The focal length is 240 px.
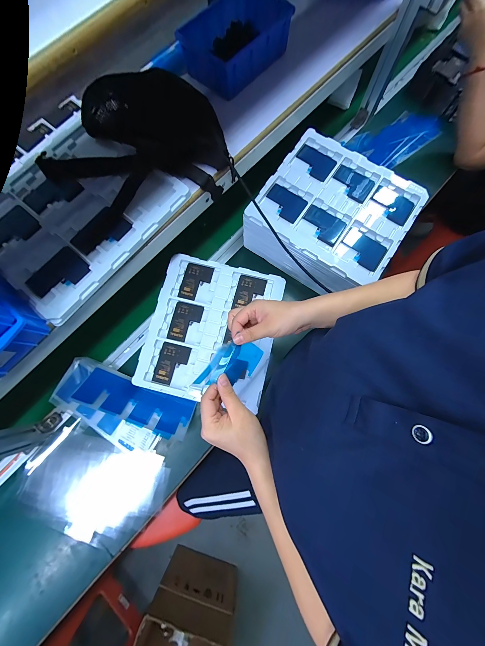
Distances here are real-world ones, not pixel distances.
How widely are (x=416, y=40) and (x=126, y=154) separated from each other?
42.88 inches

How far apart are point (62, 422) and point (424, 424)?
701mm

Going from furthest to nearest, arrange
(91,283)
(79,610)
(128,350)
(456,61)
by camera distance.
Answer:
(79,610), (456,61), (128,350), (91,283)

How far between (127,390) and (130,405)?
0.04 m

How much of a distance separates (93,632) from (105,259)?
1.62m

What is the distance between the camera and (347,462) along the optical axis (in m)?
0.19

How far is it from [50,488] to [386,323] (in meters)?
0.74

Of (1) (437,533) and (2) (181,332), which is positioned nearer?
(1) (437,533)

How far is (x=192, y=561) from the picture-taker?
3.301 ft

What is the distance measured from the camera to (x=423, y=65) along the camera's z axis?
690mm

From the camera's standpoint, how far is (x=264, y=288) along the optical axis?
582mm

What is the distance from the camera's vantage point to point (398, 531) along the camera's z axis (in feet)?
0.50

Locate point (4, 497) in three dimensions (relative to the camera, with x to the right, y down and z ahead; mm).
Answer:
(-522, 383, 533)

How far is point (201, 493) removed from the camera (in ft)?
1.87

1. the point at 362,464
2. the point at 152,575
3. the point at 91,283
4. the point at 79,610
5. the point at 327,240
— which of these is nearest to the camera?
the point at 362,464

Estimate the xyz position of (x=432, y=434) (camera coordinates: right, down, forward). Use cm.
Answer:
(12.3, 7.2, 15.8)

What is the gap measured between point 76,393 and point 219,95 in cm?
67.6

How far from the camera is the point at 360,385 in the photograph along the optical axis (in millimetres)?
215

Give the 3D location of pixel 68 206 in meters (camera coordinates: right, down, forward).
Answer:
(-0.309, -0.207, 0.432)

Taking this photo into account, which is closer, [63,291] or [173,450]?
[63,291]

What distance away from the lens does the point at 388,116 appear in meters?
0.73

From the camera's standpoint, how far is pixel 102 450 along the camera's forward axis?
0.56 metres

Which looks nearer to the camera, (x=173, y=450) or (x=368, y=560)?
(x=368, y=560)
